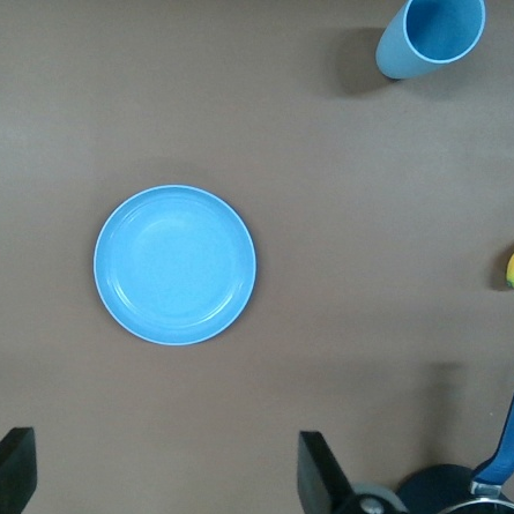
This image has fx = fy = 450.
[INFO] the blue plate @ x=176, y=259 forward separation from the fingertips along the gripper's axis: 410 millimeters
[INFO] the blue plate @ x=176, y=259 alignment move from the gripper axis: left: 16 millimeters and up: 38 millimeters
